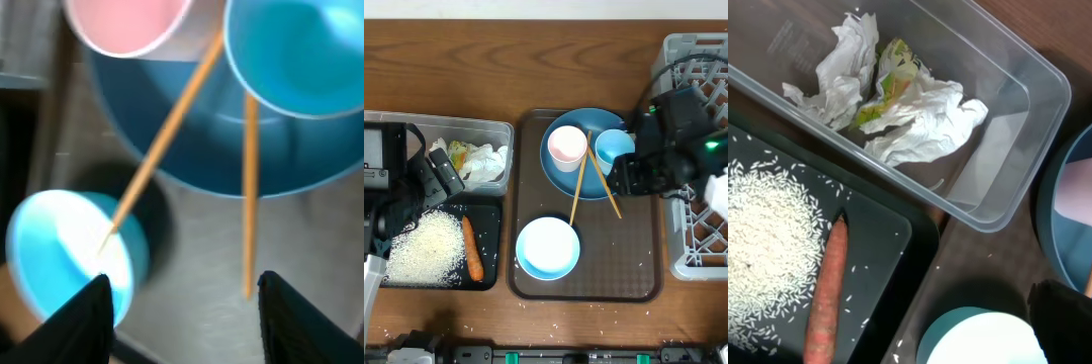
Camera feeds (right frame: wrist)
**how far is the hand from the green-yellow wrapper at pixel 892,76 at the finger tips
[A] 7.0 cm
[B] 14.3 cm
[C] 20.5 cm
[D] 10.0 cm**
C

